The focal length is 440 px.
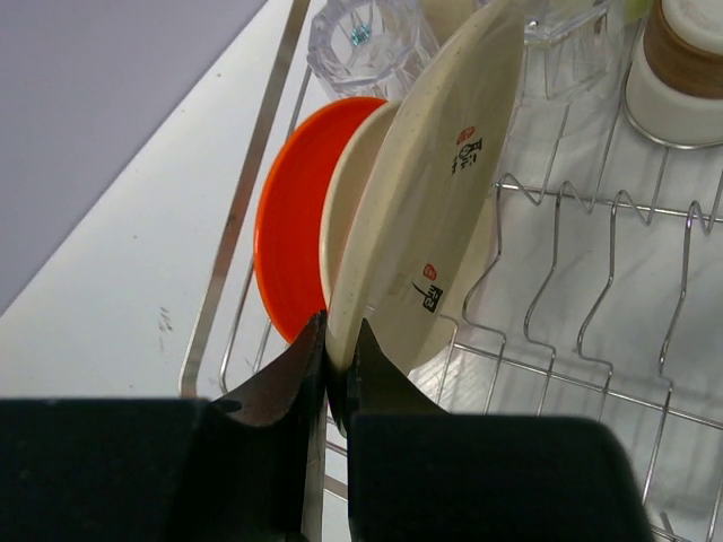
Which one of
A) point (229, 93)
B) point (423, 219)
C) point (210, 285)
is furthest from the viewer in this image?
point (229, 93)

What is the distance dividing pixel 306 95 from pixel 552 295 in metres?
0.264

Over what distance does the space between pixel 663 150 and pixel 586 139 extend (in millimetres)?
45

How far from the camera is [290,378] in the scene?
3.60 inches

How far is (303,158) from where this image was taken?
20.7 centimetres

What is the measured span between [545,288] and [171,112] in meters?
0.395

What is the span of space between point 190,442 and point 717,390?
0.310 metres

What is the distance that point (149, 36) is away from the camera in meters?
0.383

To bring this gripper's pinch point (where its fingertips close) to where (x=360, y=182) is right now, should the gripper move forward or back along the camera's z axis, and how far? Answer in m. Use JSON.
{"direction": "forward", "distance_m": 0.055}

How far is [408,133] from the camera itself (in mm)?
107

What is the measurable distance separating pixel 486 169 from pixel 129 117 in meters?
0.377

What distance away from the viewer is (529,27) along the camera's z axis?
20.9 cm

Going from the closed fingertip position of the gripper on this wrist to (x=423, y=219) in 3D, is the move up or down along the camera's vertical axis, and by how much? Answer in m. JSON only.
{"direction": "up", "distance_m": 0.039}

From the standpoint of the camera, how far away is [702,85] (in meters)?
0.201

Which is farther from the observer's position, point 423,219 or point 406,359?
point 406,359

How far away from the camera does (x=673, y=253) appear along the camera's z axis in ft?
0.870

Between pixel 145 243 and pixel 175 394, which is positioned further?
pixel 145 243

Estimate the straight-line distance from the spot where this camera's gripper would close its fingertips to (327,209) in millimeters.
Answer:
64

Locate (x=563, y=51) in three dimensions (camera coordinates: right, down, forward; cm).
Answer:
(10.0, -11.0, 21.5)

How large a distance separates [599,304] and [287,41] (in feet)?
0.831

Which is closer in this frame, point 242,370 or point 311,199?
point 311,199

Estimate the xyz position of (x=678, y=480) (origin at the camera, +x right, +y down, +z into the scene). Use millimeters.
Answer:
(181, 118, 249)

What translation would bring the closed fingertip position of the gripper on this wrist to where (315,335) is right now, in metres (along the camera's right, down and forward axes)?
(-0.006, -0.001, -0.028)

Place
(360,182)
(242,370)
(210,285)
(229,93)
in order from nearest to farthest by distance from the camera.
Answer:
(360,182)
(210,285)
(242,370)
(229,93)

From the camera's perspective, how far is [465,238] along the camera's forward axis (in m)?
0.214

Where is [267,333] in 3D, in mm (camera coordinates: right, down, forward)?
(-76, 49, 363)

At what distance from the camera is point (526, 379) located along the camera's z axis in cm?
28.5
